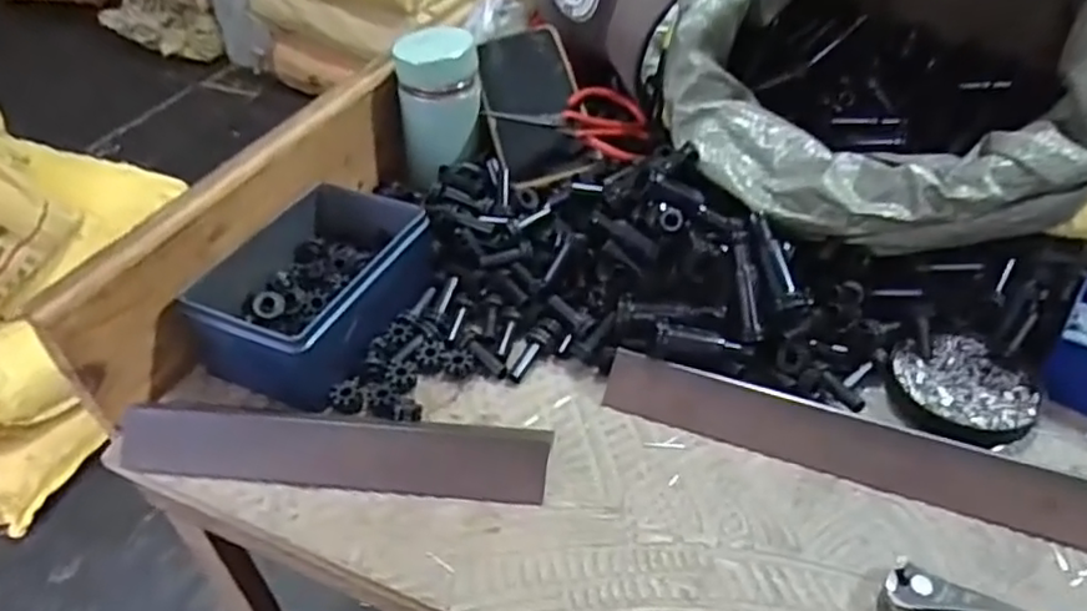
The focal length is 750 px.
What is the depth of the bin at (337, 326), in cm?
49.7
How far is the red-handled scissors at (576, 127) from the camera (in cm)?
57.7
